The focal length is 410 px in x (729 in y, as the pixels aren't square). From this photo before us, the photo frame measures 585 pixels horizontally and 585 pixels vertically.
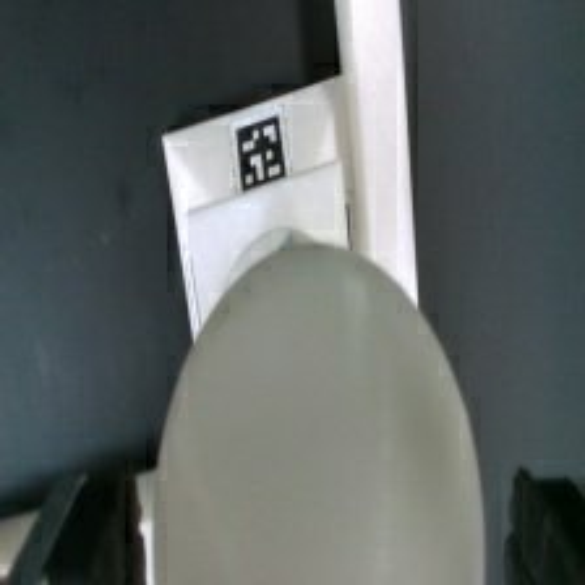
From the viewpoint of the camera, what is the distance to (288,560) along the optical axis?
7.1 centimetres

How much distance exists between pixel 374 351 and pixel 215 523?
3.3 cm

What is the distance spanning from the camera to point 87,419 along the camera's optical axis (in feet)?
0.697

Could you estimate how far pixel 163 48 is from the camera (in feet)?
0.626

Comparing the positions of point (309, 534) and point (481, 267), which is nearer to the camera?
point (309, 534)

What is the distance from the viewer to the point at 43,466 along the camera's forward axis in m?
0.214

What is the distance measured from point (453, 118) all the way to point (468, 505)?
0.159m

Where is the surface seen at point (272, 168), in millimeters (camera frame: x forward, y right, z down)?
(184, -11, -30)

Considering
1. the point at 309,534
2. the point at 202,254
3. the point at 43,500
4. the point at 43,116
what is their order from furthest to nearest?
the point at 43,500, the point at 43,116, the point at 202,254, the point at 309,534

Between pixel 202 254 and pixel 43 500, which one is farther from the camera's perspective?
pixel 43 500

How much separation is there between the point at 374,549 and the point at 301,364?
0.022 meters

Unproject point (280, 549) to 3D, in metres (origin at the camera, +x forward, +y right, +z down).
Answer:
(0.071, -0.003, 0.026)

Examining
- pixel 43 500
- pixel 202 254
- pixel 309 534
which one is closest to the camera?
pixel 309 534

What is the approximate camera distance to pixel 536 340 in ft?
0.756

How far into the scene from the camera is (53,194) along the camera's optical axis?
196mm

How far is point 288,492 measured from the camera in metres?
0.072

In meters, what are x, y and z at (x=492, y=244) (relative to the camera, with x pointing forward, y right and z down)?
(0.220, 0.104, -0.013)

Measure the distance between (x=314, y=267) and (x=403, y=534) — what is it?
0.031 m

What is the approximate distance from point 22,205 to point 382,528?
195 mm

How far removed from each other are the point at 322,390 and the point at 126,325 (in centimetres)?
16.1

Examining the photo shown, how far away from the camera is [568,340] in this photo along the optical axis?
0.763 ft

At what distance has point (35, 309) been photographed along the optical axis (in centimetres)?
20.2
